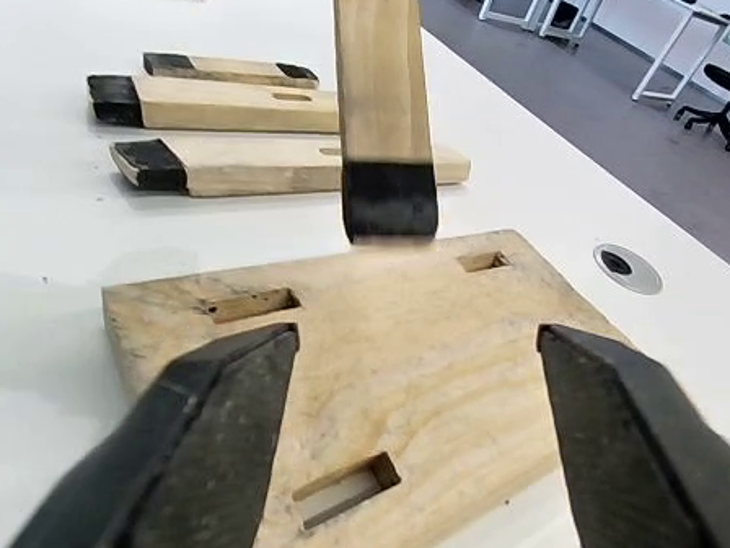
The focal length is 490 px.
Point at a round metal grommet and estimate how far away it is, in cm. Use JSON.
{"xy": [628, 269], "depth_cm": 38.3}
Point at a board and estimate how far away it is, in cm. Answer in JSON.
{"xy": [417, 390], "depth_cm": 19.9}
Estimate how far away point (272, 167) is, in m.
0.29
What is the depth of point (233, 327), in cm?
19.3
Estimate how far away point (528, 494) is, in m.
0.21
